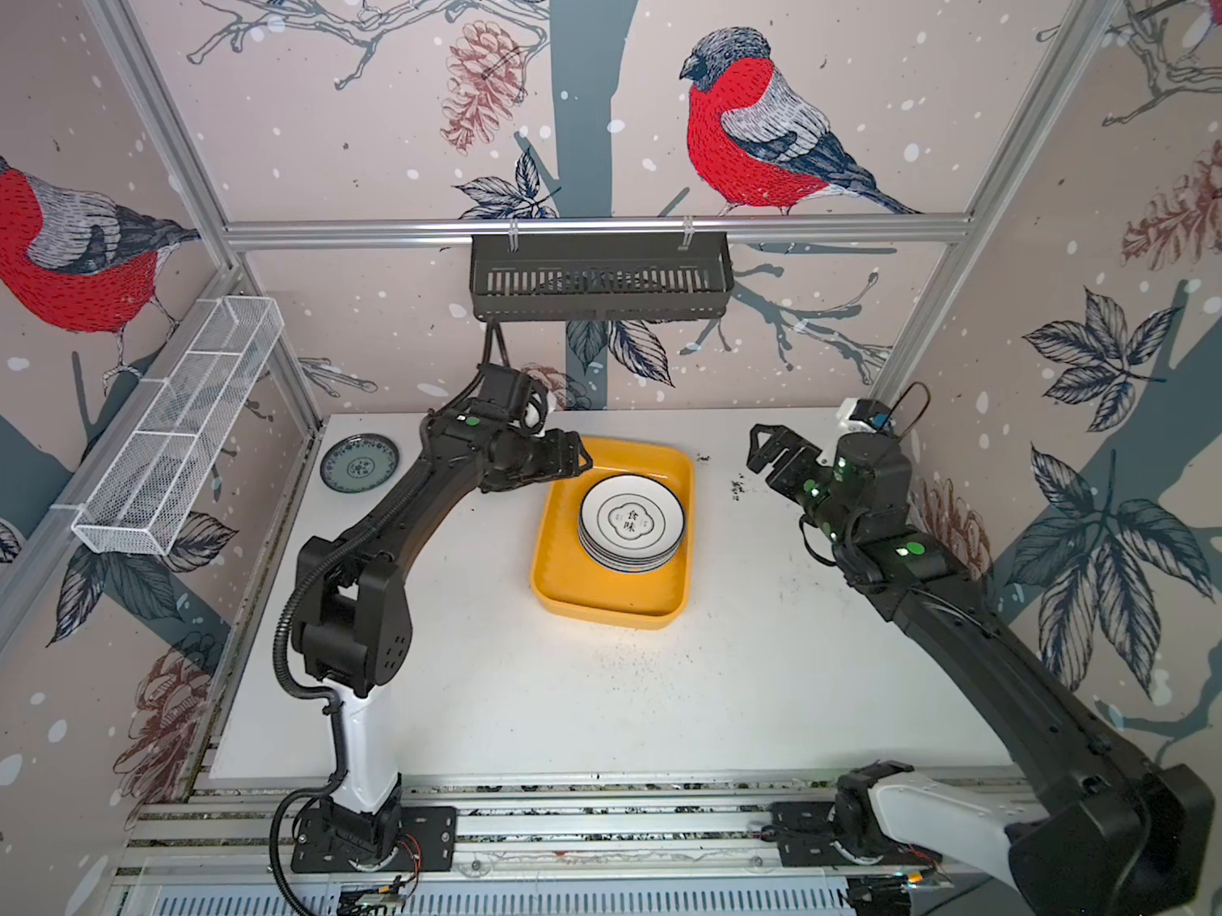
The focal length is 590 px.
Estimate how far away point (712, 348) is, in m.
1.160
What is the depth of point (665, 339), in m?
1.144
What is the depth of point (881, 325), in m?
1.105
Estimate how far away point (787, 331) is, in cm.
113.0
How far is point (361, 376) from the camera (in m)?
1.199
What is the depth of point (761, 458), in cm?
70.4
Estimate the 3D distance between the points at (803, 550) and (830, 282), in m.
0.592
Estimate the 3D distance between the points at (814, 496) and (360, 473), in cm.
82.8
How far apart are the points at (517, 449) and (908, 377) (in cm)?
85.2
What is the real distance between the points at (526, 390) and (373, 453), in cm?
53.9
